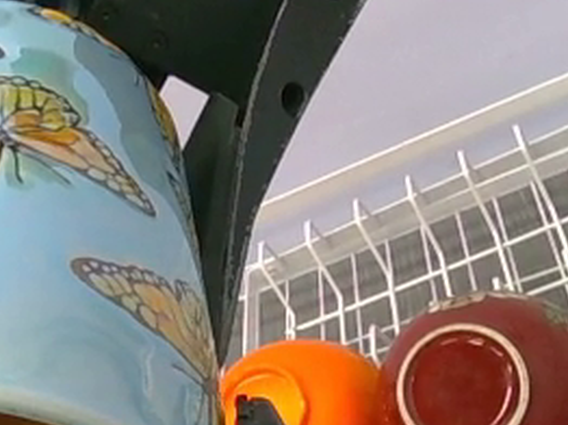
- How far away does pixel (376, 22) sit from the point where this was shot?
- Somewhere near 663 mm.
- Which of pixel (92, 246) or pixel (14, 18) is the shorter distance from the camera?
- Pretty sure it's pixel (92, 246).
- How far away does pixel (89, 306) sit from the point where this was shot?
- Its depth is about 105 mm.
- What's the camera depth reading for pixel (230, 185)?
- I'd say 192 mm.
- how far between pixel (426, 397) and pixel (376, 22)
- approx 361 mm
